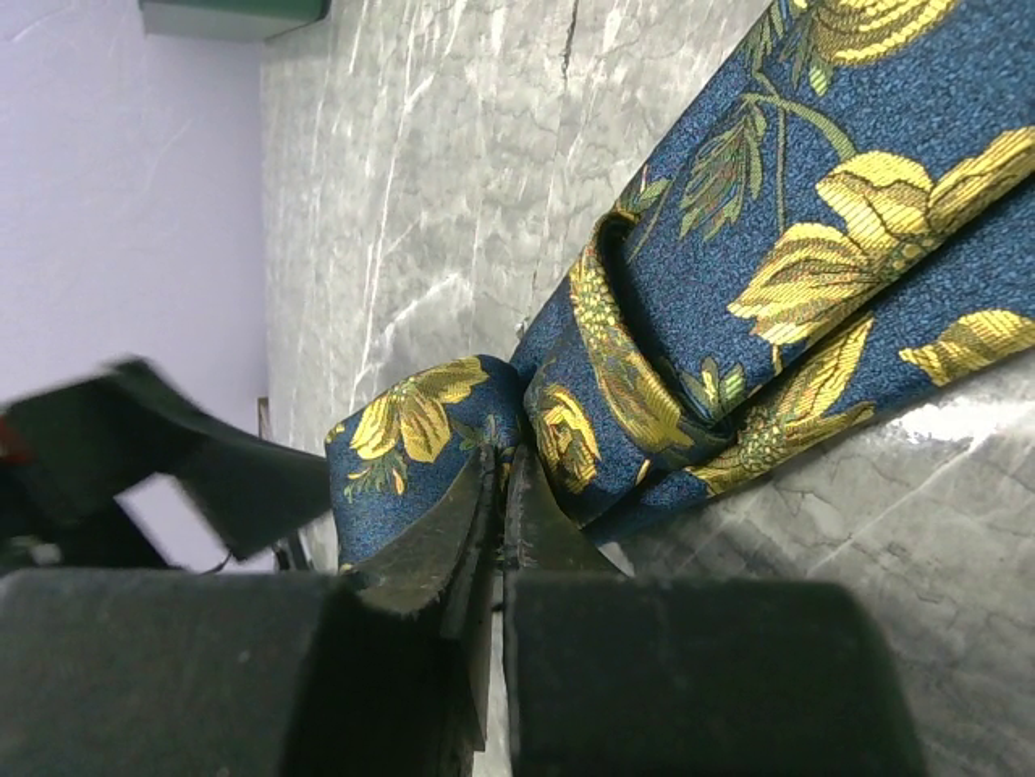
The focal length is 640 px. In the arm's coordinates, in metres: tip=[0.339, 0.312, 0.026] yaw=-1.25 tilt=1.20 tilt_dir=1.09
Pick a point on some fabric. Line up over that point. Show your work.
Fabric: at (811, 259)
Going straight down, the gripper lands at: (567, 455)
Error right in the picture ≈ 0.077 m
Error up in the picture ≈ 0.044 m
Picture right, in the arm's axes = (cos(yaw), sin(yaw)) = (cos(-1.25), sin(-1.25)) = (0.315, -0.949)
Picture up, in the arm's axes = (-sin(yaw), cos(yaw)) = (0.949, 0.315)
Move = error right · picture right + error up · picture up = 0.077 · (0.315, -0.949) + 0.044 · (0.949, 0.315) = (0.066, -0.059) m
New position = tip + move = (0.339, 0.312) + (0.066, -0.059) = (0.405, 0.253) m
Distance to move = √(0.066² + (-0.059)²) = 0.089 m
Lined up before the move (within 0.02 m)? 0.089 ≥ 0.02, so no
